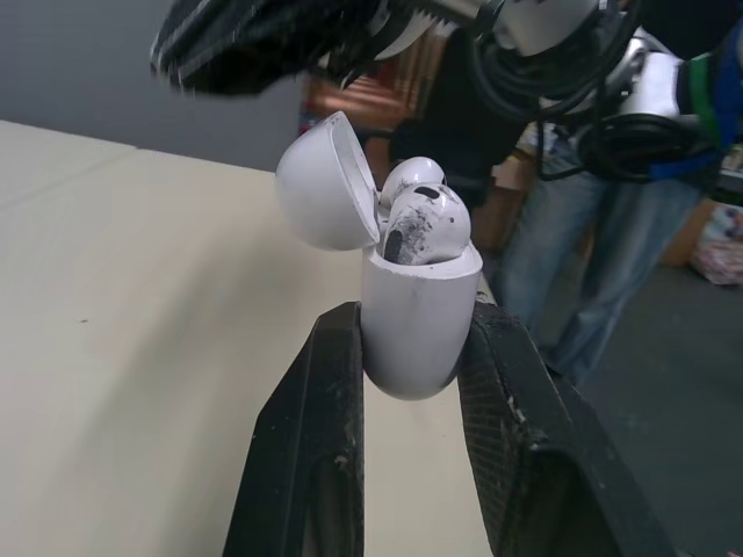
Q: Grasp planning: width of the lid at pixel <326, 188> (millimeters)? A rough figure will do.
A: 16 millimetres.
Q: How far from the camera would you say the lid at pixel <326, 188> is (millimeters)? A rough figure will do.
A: 68 millimetres.
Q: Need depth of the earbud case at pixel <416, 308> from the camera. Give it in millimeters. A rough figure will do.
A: 71 millimetres.
